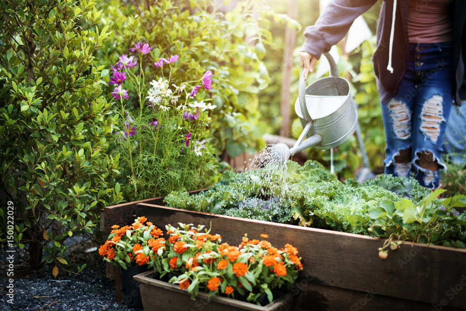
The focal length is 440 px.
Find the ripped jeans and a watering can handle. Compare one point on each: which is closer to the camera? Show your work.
Ripped jeans: pixel (421, 112), depth ≈ 184.5 cm
Watering can handle: pixel (303, 85), depth ≈ 158.8 cm
Compare the depths: 158.8 < 184.5
Closer to the camera: watering can handle
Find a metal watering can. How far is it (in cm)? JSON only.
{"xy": [322, 114], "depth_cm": 182.9}
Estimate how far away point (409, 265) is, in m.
1.246
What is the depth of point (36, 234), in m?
1.725
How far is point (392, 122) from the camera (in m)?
1.953
